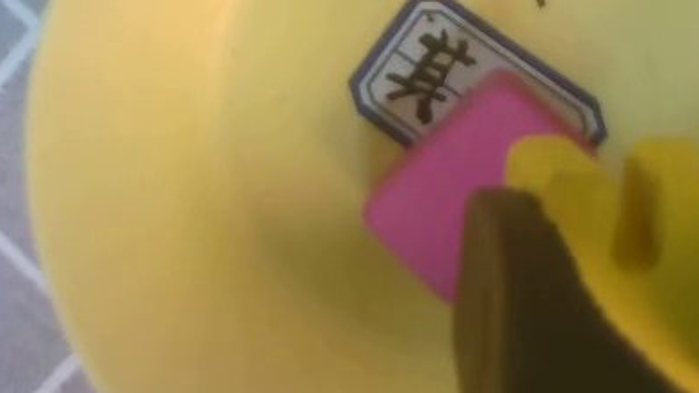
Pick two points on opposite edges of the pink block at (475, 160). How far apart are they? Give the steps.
Physical span ≈ 3.3 cm
Opposite edges: (401, 261), (527, 91)
Span in pixels = √((527 − 401)² + (261 − 91)²) = 212 px
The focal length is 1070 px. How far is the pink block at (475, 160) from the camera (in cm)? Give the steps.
Depth = focal length × physical span ÷ span in pixels = 1070 × 3.3 ÷ 212 = 16.7 cm
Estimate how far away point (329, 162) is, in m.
0.187
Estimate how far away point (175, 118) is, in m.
0.180
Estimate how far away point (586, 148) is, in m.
0.170
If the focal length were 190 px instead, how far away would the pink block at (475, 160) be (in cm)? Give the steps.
Depth = focal length × physical span ÷ span in pixels = 190 × 3.3 ÷ 212 = 3.0 cm
